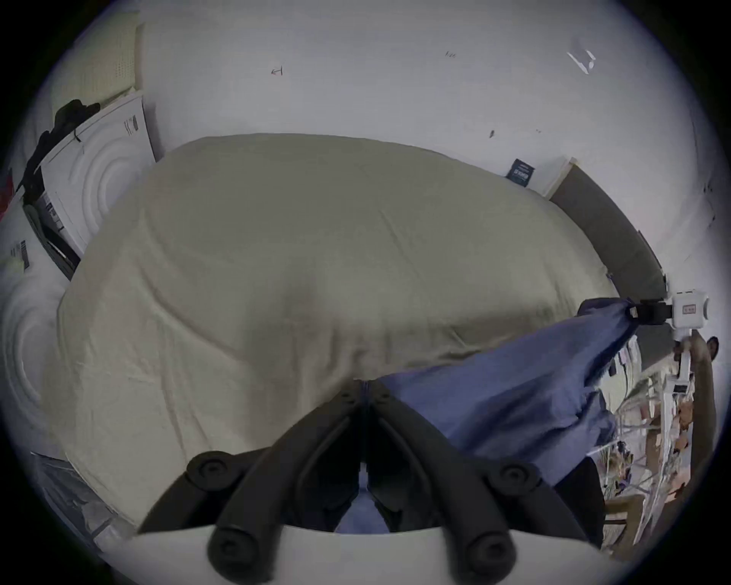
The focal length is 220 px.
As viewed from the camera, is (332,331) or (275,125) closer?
(332,331)

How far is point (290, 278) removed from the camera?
30.2 centimetres

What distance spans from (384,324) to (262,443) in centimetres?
21.6

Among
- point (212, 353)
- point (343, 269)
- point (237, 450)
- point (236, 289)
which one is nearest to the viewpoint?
point (237, 450)

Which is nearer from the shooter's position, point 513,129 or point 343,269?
point 343,269

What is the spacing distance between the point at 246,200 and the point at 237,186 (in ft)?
0.271

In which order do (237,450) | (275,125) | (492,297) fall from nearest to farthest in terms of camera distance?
(237,450) < (492,297) < (275,125)

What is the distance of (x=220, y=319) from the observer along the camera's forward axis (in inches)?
9.73

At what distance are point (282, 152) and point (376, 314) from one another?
0.584m

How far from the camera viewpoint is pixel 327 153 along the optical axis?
0.571 m

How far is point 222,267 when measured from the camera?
0.288 m

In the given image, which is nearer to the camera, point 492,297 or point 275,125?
point 492,297

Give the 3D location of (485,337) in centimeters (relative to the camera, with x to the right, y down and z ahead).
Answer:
(19.4, 7.2, 31.4)

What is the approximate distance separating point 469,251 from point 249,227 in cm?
43.7

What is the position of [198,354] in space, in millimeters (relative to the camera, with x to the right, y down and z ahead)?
(-215, 79, 216)

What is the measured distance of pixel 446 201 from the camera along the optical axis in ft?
1.703

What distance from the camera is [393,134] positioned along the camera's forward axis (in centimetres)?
77.3

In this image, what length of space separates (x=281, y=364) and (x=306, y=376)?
33 millimetres

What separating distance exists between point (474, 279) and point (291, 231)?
348mm

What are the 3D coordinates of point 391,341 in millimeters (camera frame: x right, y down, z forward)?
(34, 65, 282)

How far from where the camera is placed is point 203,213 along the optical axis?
343 millimetres

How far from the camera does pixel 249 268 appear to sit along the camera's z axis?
297 mm

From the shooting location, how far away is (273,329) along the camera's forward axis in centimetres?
25.8
